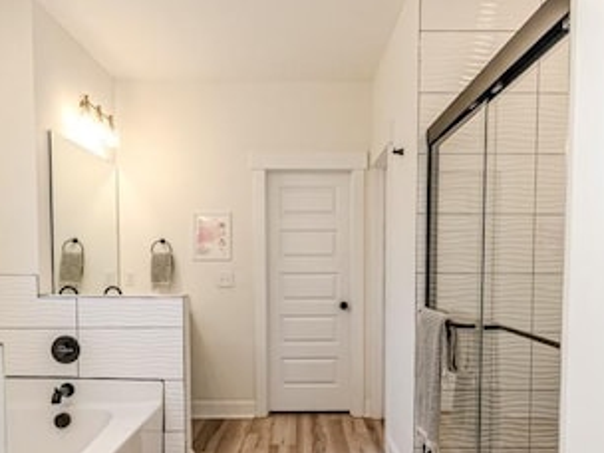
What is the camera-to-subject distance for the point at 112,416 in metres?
2.66

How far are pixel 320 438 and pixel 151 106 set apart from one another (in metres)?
2.67

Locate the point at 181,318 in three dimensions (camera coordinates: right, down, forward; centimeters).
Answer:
(-63, 50, 287)

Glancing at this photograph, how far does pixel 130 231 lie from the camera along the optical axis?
4114 mm

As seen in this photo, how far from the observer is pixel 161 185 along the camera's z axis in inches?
163

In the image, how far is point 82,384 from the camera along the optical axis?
283 centimetres

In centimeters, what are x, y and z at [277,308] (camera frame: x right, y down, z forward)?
(-18, 65, 417)

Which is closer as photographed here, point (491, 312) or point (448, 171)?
point (491, 312)

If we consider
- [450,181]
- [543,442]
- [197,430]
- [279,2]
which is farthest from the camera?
[197,430]

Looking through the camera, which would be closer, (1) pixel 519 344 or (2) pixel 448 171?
(1) pixel 519 344

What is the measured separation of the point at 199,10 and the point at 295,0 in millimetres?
521

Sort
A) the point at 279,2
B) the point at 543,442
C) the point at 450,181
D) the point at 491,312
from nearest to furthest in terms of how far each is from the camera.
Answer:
the point at 543,442, the point at 491,312, the point at 450,181, the point at 279,2

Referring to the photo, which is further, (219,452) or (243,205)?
(243,205)

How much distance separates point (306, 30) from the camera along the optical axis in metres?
3.32

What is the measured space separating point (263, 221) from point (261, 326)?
0.78 meters

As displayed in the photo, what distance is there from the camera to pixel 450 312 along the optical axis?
7.42 ft

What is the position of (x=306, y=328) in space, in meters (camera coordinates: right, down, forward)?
(0.04, 0.80, 4.16)

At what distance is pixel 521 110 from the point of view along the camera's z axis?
6.15 feet

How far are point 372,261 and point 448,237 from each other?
5.44 ft

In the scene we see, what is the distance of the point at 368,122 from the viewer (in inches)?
165

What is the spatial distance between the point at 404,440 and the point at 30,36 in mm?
2773

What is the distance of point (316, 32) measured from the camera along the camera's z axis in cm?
335

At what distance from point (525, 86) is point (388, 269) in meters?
1.78
